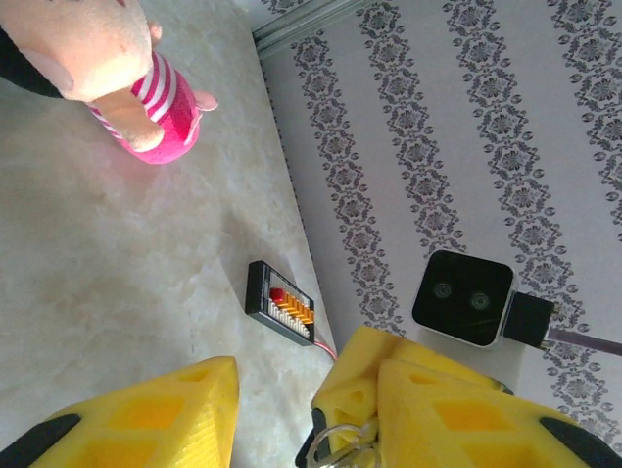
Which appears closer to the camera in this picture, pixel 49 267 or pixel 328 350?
pixel 49 267

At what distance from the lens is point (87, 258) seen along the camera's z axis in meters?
0.279

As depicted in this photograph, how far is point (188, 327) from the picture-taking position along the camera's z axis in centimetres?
35.2

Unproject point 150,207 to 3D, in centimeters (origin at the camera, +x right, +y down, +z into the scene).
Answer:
(-14.6, -2.4, 34.8)

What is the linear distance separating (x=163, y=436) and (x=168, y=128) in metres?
0.288

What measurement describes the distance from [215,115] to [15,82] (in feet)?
0.868

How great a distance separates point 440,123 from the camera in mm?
633

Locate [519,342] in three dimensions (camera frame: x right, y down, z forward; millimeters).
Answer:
(100, 52, 185)

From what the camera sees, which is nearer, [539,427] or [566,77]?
[539,427]

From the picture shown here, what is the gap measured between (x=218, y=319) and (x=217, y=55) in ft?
1.207

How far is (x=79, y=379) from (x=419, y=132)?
58.2cm

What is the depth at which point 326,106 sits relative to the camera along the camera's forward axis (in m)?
0.708

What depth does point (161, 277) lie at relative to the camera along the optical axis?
33.9 cm

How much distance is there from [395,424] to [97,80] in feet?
0.871

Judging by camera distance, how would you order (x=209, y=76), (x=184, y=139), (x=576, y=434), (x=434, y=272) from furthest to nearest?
(x=209, y=76) > (x=184, y=139) > (x=434, y=272) > (x=576, y=434)

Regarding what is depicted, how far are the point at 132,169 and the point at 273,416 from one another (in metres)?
0.305

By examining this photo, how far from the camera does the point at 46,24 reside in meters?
0.209

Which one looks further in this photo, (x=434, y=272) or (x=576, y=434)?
(x=434, y=272)

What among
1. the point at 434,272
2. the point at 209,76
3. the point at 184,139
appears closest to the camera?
the point at 434,272

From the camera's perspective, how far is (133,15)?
0.256m

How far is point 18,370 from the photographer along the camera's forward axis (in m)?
0.220

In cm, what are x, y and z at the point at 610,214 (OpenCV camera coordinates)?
(42.6, -2.8, 54.8)

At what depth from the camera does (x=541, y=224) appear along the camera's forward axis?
1.911 ft
